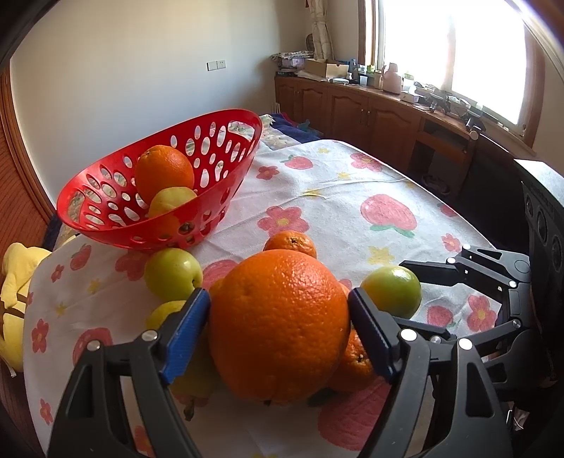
I'd like the distance from the camera to the spot at (x=329, y=111).
Options: 0.16 m | 0.34 m | 0.70 m | 1.48 m
1.48 m
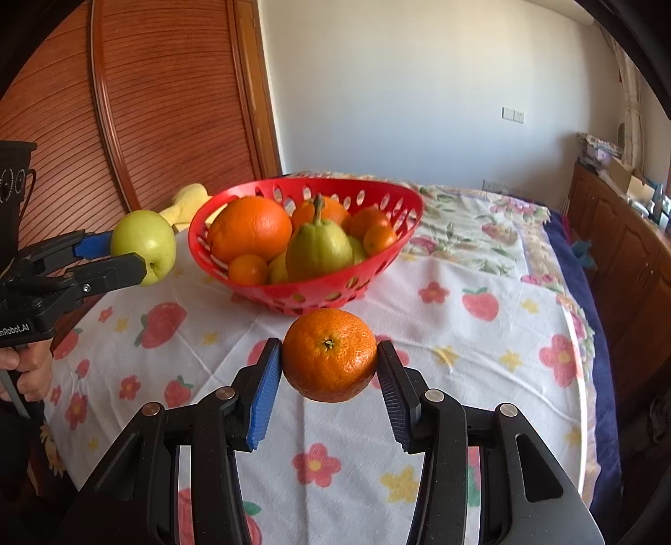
I'd like the distance from the camera to the spot at (x=371, y=328).
Options: 0.15 m | 0.25 m
0.25 m
